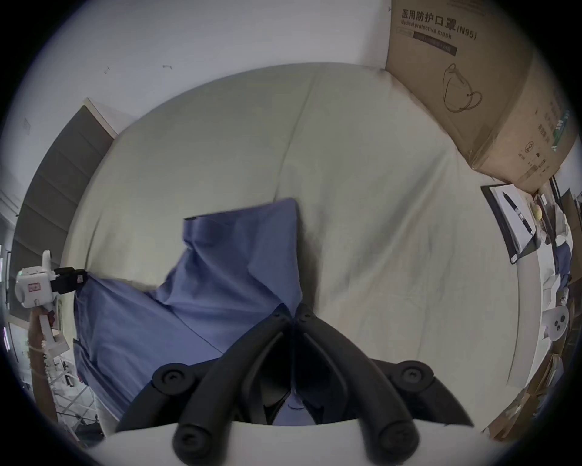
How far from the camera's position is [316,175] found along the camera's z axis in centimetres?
22.1

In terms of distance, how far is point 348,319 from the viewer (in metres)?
0.15

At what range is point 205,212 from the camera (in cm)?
22.0

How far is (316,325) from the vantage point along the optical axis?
0.257ft

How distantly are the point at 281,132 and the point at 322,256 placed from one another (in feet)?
0.73

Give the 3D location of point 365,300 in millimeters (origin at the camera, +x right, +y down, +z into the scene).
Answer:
(77, 69, 159)

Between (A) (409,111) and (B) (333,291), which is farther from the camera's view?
(A) (409,111)

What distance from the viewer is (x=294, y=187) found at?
0.22m

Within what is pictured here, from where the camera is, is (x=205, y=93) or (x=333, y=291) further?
(x=205, y=93)

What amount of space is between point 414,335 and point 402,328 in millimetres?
22

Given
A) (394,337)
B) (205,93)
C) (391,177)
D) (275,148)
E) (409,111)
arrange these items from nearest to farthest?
(394,337), (391,177), (275,148), (409,111), (205,93)

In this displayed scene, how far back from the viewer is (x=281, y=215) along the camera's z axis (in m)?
0.20

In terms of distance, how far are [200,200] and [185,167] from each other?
0.332 ft

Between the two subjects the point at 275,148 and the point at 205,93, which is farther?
the point at 205,93

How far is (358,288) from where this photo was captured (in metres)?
0.16

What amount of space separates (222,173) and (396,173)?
262 millimetres

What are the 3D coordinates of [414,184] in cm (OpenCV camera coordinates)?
(18.0, -7.1, 20.2)

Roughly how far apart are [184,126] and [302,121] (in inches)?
12.37

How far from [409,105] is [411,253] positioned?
16.15 inches

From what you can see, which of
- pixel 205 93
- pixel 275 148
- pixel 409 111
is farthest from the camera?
pixel 205 93

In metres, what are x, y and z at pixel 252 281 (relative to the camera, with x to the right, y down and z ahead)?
(-0.038, 0.049, 0.169)

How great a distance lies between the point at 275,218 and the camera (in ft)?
0.65

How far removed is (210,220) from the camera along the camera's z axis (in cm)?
19.6
